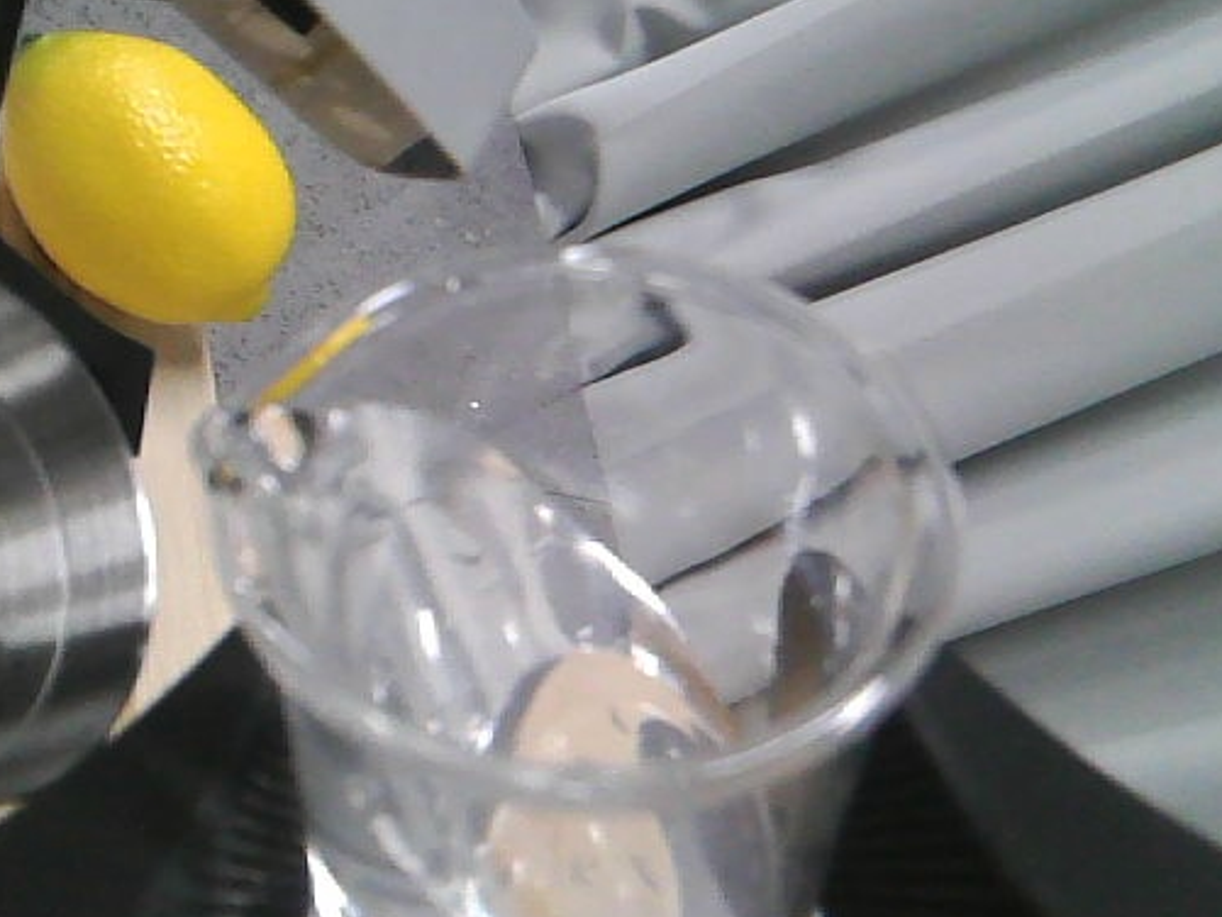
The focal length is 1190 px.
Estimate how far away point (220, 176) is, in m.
0.315
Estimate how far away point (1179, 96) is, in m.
0.562
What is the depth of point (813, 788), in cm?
10.0
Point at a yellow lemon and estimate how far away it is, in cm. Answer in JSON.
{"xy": [147, 181], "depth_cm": 30.3}
